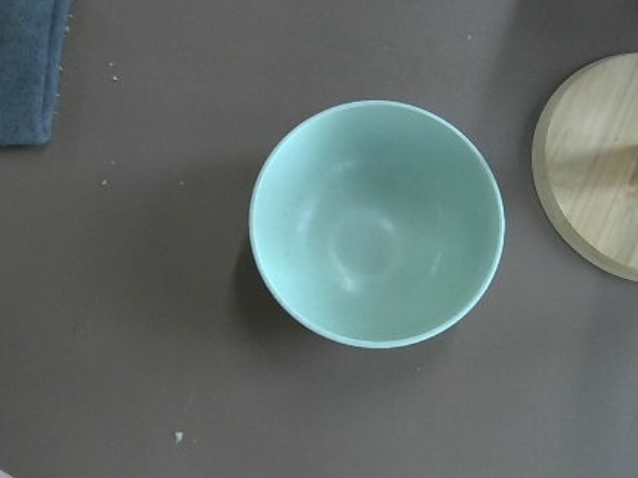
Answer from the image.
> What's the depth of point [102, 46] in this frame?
17 inches
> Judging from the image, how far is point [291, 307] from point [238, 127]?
5 inches
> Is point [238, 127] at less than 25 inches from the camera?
Yes
